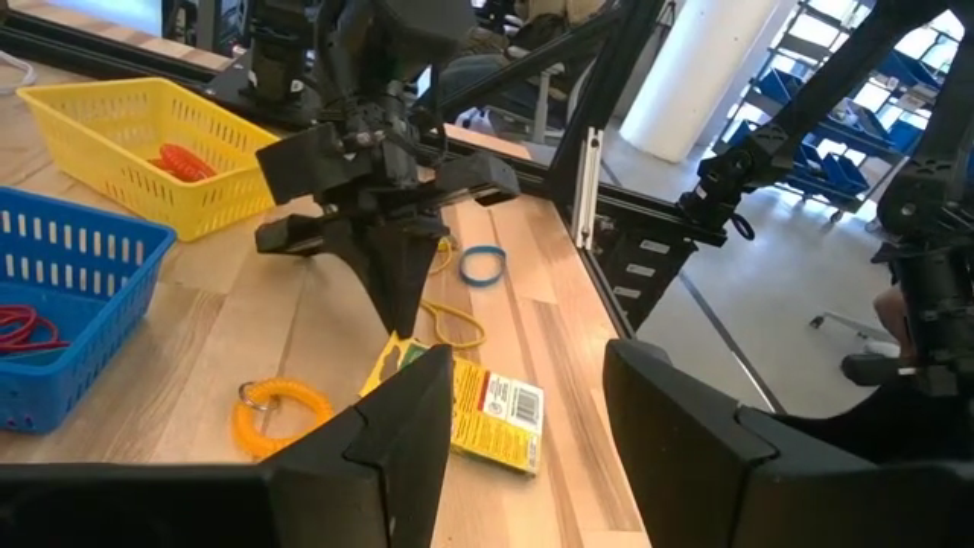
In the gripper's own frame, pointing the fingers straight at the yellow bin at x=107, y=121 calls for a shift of 12.5 inches to the left and 1.6 inches up.
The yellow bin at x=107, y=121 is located 17.6 inches from the end effector's fingertips.
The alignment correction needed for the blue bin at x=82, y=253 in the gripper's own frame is 9.4 inches to the left and 1.0 inches down.
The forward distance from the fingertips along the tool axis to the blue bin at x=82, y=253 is 6.4 inches.
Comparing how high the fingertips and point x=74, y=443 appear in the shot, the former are higher.
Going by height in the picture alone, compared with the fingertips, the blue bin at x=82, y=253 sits higher.
